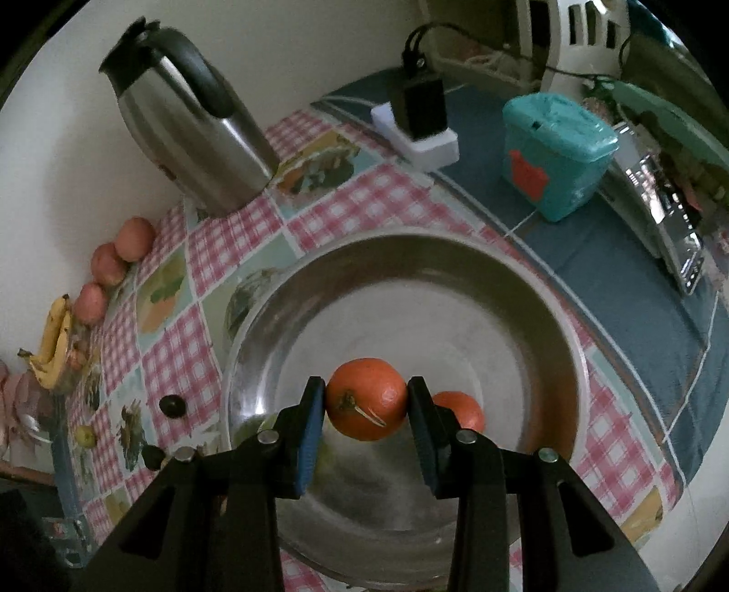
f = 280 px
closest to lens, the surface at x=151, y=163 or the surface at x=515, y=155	the surface at x=515, y=155
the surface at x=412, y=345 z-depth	185 millimeters
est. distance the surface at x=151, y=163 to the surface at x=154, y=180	32 millimeters
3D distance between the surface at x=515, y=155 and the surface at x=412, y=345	169 millimeters
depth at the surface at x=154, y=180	322 millimeters
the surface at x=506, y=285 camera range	157 millimeters
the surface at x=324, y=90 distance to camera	356 millimeters
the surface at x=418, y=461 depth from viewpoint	157 millimeters
